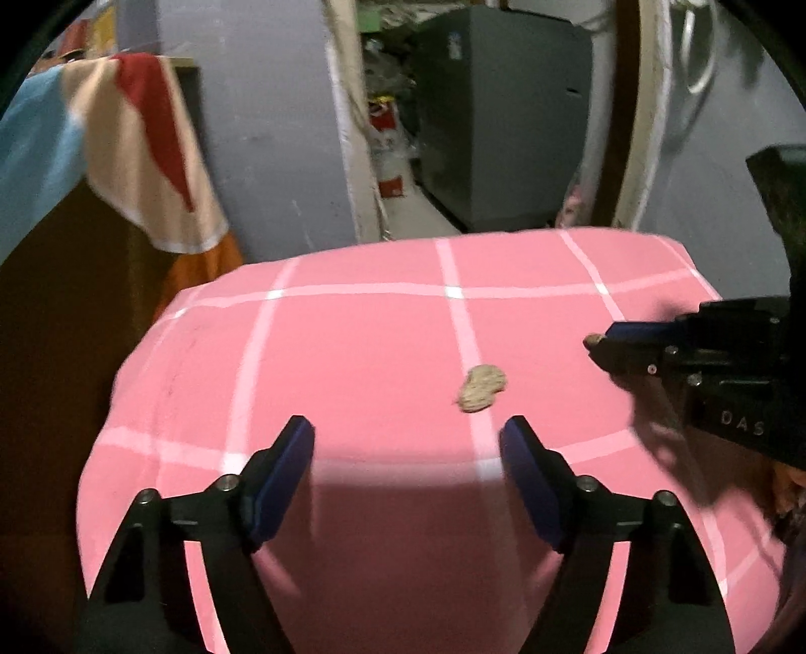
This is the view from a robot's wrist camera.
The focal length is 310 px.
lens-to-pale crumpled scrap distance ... 13.0 centimetres
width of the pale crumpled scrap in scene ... 1.6 centimetres
